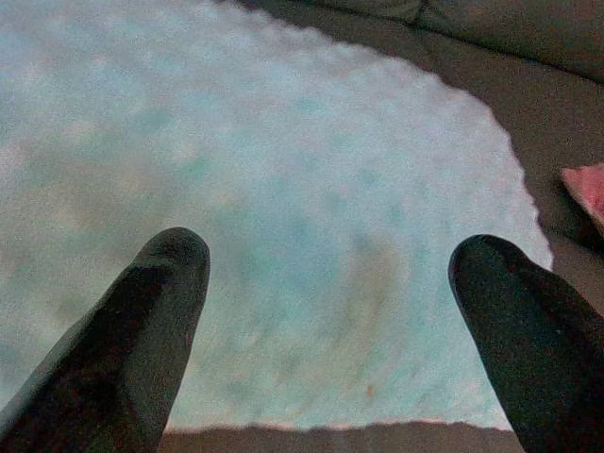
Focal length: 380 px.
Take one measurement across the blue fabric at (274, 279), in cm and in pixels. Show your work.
Physical span ≈ 17.2 cm
Endpoints: (274, 423), (276, 20)
Span in pixels = sqrt((276 - 274)^2 + (423 - 20)^2) = 403 px
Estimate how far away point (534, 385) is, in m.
0.070
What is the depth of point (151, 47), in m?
0.130
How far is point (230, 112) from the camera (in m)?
0.131
